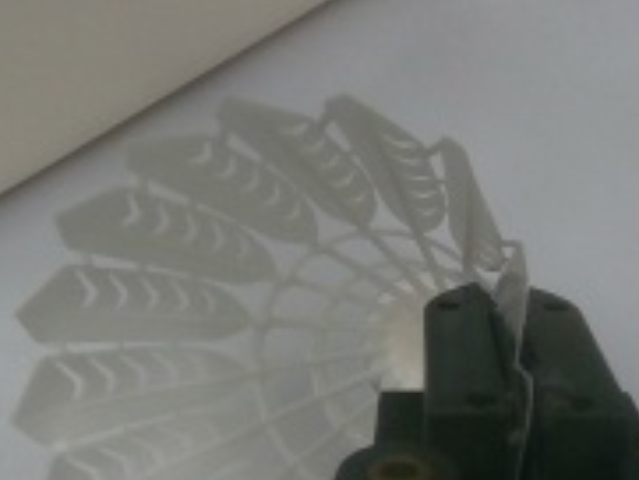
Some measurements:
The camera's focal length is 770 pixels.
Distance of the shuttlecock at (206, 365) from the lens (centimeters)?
16.1 cm
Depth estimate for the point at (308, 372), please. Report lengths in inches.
6.4 in
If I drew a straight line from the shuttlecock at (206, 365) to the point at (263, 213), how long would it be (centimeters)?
3.4 cm
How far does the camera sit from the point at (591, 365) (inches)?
3.3 in
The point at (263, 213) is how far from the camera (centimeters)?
16.9 cm
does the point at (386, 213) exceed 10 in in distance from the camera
no
